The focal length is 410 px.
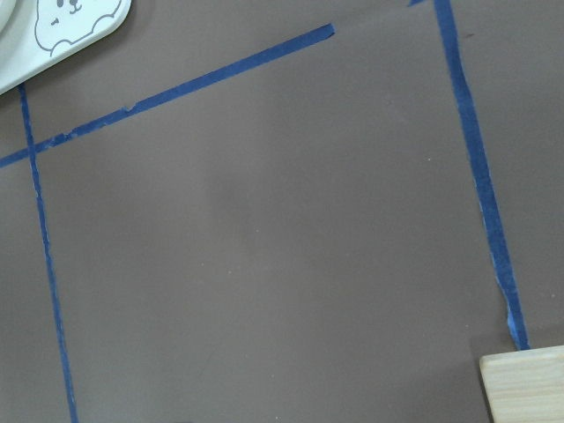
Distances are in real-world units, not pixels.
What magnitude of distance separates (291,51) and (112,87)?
0.580 feet

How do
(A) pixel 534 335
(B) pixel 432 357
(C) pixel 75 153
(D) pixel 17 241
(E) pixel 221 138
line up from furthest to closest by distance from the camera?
(D) pixel 17 241 → (C) pixel 75 153 → (E) pixel 221 138 → (B) pixel 432 357 → (A) pixel 534 335

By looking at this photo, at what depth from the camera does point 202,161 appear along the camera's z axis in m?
0.340

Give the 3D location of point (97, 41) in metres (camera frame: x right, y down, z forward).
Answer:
(-0.174, -0.158, 0.382)

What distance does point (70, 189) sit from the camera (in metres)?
0.396

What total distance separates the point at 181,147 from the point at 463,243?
0.232 m

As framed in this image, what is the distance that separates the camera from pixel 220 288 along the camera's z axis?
33.4cm

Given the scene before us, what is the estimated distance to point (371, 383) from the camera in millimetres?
288

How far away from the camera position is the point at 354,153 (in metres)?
0.291

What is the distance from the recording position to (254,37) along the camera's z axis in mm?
321

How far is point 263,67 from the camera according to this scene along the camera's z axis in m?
0.318

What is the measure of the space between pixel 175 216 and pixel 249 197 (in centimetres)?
7.3

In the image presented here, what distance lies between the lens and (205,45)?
1.108 feet

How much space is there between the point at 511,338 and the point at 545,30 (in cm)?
19.1

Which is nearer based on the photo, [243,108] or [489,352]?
[489,352]

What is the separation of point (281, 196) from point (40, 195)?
264 mm

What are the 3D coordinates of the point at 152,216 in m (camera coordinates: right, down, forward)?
(-0.115, 0.005, 0.360)

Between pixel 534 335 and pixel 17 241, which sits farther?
pixel 17 241

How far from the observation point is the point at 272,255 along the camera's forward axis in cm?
31.6

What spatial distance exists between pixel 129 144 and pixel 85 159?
0.055m

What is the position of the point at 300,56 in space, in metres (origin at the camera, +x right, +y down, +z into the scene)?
(0.013, -0.115, 0.306)

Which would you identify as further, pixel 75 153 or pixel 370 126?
pixel 75 153

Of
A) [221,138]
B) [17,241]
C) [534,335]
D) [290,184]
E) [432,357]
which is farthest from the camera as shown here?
[17,241]
